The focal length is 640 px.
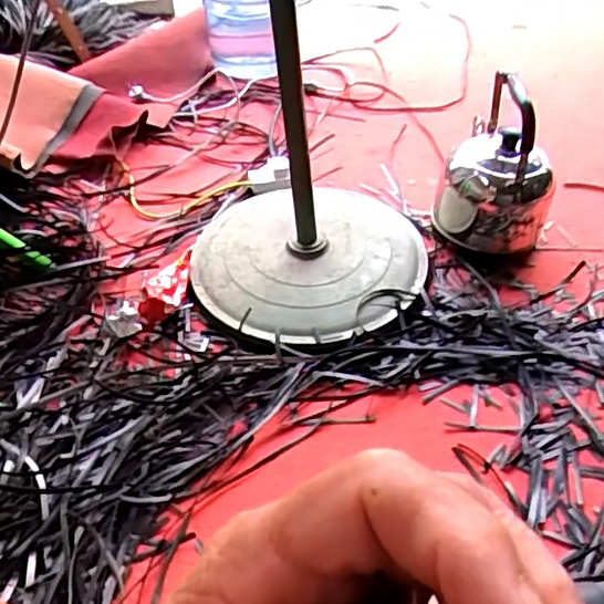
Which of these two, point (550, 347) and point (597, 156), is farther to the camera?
point (597, 156)

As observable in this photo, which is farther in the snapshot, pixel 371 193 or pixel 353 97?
pixel 353 97

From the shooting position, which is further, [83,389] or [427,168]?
[427,168]

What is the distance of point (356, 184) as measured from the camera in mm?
1444

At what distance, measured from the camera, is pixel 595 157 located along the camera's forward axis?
156.0 cm

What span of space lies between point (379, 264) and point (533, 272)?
0.298 metres

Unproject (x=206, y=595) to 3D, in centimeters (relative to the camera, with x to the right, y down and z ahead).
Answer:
(-2.1, 6.5, 14.2)

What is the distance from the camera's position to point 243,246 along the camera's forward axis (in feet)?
3.946

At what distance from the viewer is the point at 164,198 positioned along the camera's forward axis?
1.383 metres

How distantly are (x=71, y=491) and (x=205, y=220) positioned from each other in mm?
635

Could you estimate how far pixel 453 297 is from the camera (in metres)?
1.159

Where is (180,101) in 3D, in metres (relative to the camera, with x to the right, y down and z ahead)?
(-0.304, -0.505, 1.616)

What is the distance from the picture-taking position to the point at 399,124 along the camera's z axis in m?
1.579

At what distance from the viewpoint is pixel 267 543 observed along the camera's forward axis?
13.7 centimetres

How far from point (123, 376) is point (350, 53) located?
1.349m

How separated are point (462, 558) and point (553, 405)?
3.162 feet

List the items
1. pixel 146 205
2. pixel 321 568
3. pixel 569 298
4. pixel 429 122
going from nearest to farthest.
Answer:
pixel 321 568 → pixel 569 298 → pixel 146 205 → pixel 429 122

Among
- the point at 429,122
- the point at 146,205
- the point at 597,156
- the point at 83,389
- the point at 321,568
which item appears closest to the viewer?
the point at 321,568

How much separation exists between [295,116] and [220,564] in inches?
32.44

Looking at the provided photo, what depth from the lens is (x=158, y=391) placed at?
0.986 meters

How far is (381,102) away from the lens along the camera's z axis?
1.715 meters

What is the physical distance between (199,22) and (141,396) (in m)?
1.170

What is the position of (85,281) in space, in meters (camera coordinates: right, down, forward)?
(-0.387, -0.037, 1.152)
